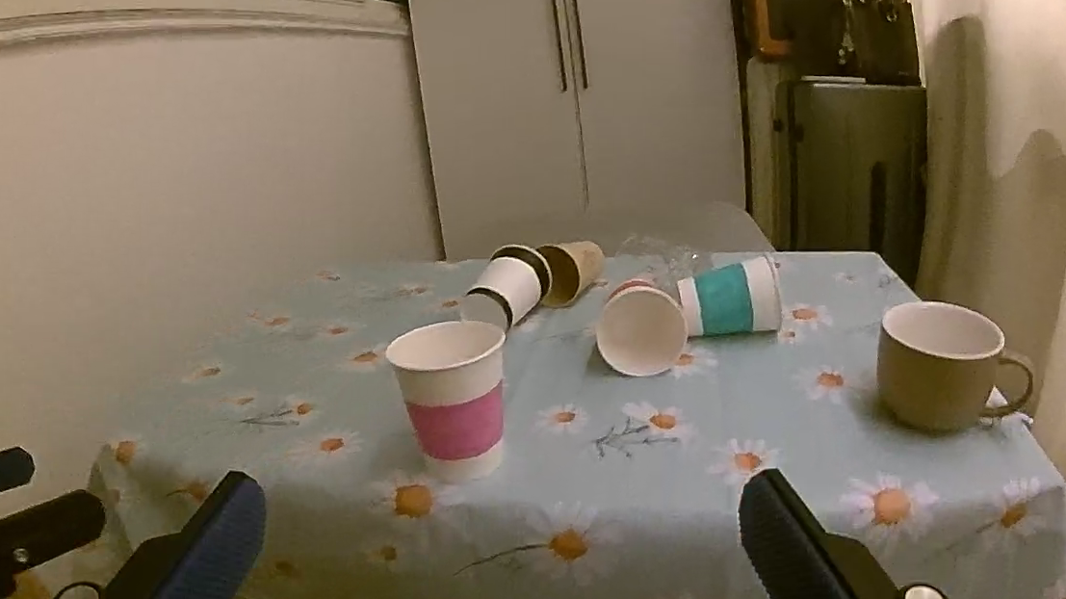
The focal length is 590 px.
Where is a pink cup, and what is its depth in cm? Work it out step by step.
Pixel: (449, 434)
Edge pixels: (443, 477), (445, 321)
Size in the image = √((445 − 443)² + (477 − 321)²) = 156 px
Actual size ≈ 10.6 cm
Depth = focal length × actual size / size in the image = 590 × 10.6 / 156 = 40.1 cm
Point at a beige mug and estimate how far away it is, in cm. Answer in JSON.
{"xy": [936, 374], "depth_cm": 31.1}
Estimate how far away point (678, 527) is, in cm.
32.5
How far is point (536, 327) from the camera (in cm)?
60.9
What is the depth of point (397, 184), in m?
1.782
